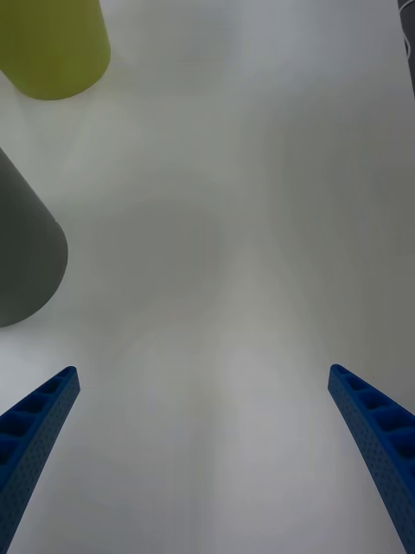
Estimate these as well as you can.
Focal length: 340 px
(1) Depth order question: does pixel (170,74) come after the gray bin at (24,252) going away from the camera?
A) Yes B) No
Solution: A)
(2) Which is more close to camera, pixel (163,433) or pixel (147,180)?
A) pixel (163,433) B) pixel (147,180)
Solution: A)
(3) Could you figure out which of pixel (41,311) and pixel (259,126) is farther away?
A) pixel (41,311) B) pixel (259,126)
Solution: B)
